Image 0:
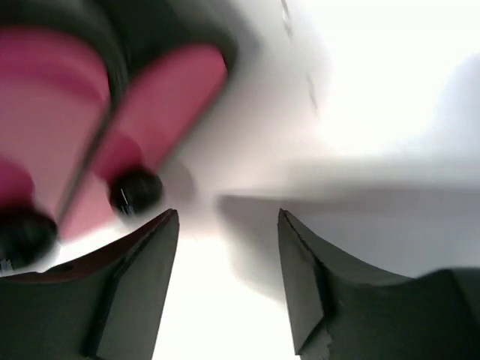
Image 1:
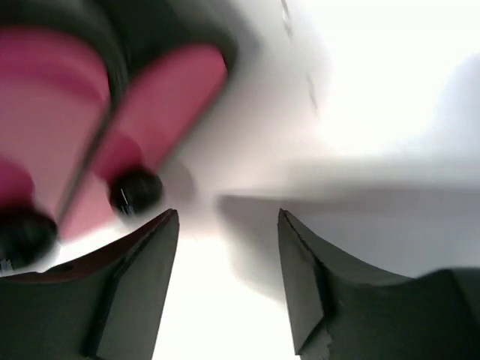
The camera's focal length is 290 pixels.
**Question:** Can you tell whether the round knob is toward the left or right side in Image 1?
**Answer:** Left

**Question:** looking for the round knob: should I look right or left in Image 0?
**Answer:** Left

